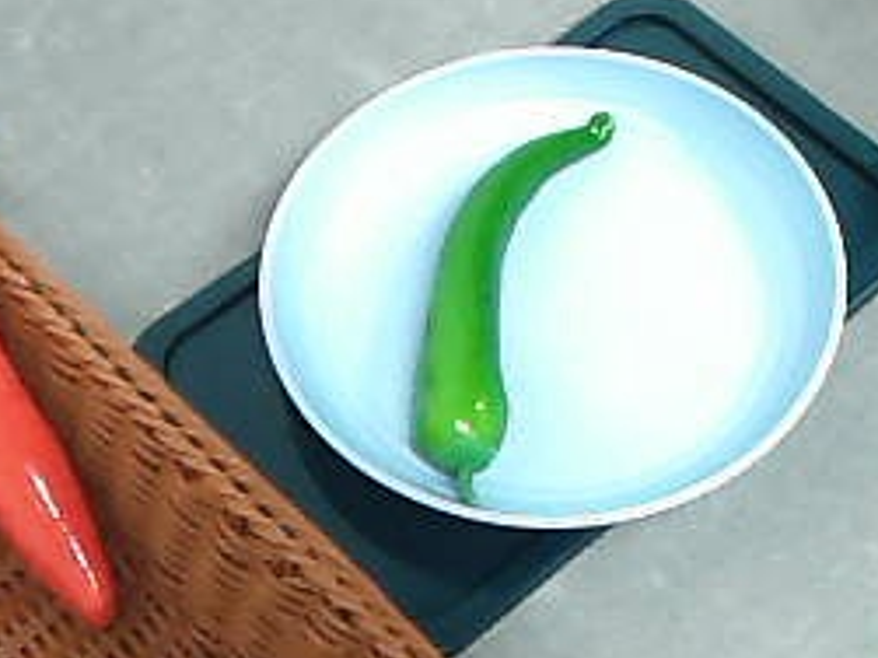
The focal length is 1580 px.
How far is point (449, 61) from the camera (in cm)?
62.0
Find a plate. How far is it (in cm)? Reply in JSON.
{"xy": [673, 299], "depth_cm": 55.8}
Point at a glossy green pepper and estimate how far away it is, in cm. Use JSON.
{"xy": [463, 369], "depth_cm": 51.1}
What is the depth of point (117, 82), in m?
0.616
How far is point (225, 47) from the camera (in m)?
0.624
